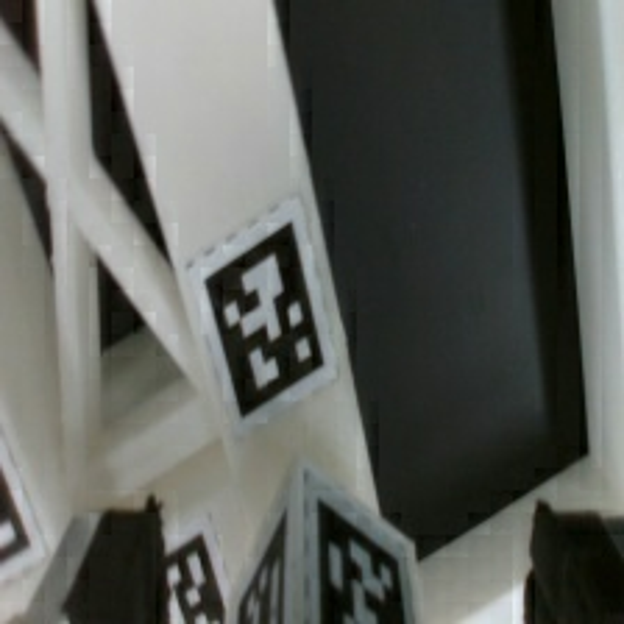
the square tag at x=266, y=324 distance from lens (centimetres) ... 9.7
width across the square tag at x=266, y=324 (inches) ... 1.0
